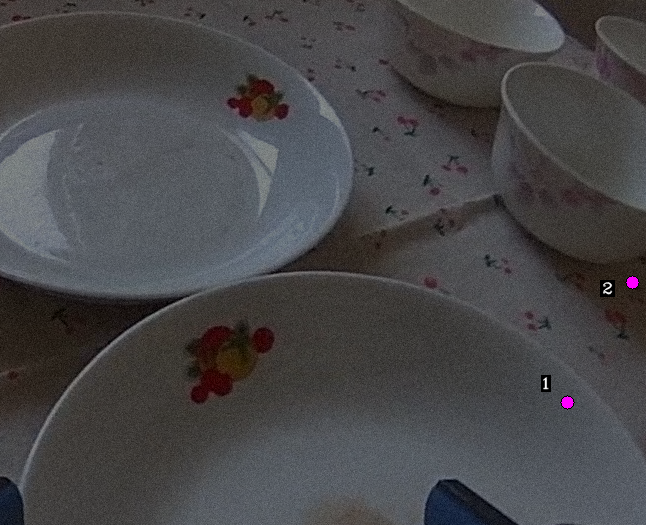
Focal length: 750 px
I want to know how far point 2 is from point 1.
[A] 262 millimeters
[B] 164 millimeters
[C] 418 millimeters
[B] 164 millimeters
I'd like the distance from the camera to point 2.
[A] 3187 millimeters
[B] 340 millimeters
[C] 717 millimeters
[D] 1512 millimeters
[B] 340 millimeters
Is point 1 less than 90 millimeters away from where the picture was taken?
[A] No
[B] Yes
[A] No
